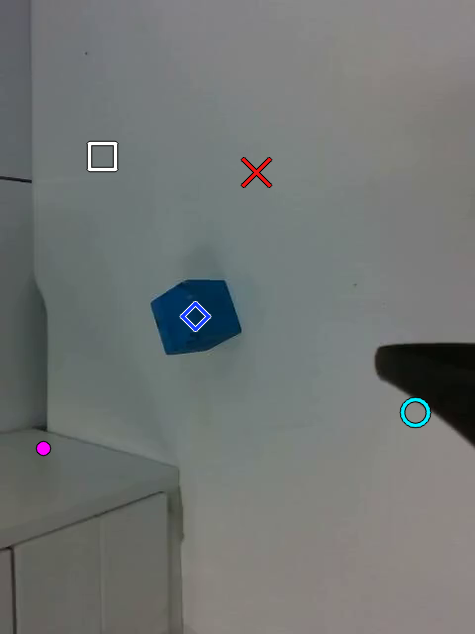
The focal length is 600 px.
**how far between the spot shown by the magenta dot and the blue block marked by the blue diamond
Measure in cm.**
28.2

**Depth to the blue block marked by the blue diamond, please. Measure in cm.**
48.8

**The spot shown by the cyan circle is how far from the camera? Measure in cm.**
42.0

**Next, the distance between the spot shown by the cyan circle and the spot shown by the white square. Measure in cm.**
42.3

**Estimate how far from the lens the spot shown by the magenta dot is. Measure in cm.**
65.4

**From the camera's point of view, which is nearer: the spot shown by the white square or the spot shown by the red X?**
spot shown by the red X

